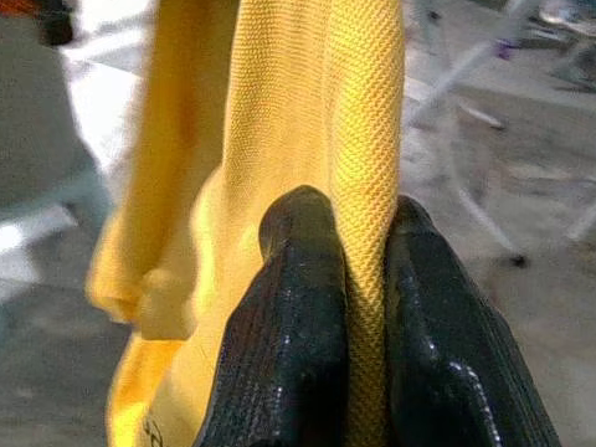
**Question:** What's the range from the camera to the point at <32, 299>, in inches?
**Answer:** 36.6 inches

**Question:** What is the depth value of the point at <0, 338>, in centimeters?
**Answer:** 89.0 centimeters

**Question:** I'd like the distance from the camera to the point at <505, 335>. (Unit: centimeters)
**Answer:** 6.2 centimeters

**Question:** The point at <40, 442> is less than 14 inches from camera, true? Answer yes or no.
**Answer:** no

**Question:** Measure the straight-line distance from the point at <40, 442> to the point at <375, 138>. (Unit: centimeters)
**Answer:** 94.3 centimeters

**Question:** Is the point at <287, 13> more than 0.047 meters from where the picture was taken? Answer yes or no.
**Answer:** yes

